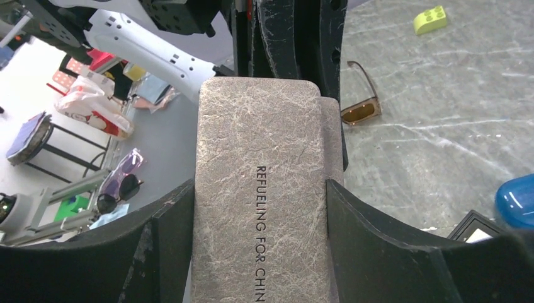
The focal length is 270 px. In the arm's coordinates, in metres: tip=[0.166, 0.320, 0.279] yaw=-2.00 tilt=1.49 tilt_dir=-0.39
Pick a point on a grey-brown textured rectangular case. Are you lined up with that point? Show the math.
Grey-brown textured rectangular case: pixel (258, 158)
Going straight down, the gripper lands at: (261, 184)
Offset right in the image ≈ 0.007 m
Offset up in the image ≈ 0.006 m
Image right, in the arm's axes = (cos(yaw), sin(yaw)) = (cos(-2.00), sin(-2.00)) = (-0.416, -0.909)
Image up, in the arm's axes = (-sin(yaw), cos(yaw)) = (0.909, -0.416)
Move = offset right × image right + offset up × image up = 0.007 × (-0.416, -0.909) + 0.006 × (0.909, -0.416) = (0.003, -0.009) m
New position = tip + move = (0.166, 0.320) + (0.003, -0.009) = (0.169, 0.311) m
Distance to move = √(0.003² + (-0.009)²) = 0.009 m
Lined up (within 0.02 m)? 0.009 < 0.02, so yes
